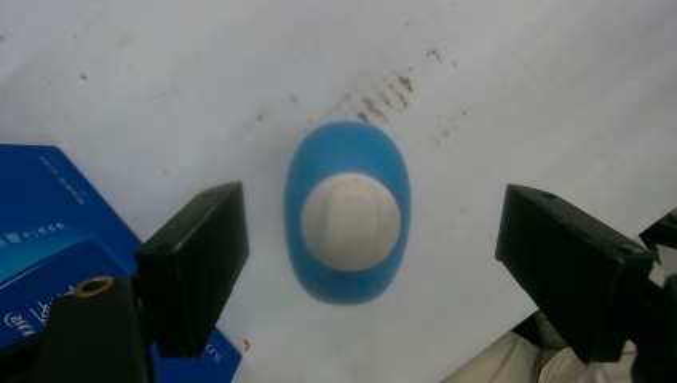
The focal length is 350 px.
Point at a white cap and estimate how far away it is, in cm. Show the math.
Location: (348, 221)
Edges: (302, 221), (399, 221)
Span in the image = 399 - 302 = 97 px
Actual span ~ 3.1 cm
Distance from the camera = focal length * actual span / span in the image = 350 * 3.1 / 97 = 11.2 cm
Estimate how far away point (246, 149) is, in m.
0.294
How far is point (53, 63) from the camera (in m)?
0.283
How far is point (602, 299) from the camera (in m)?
0.069
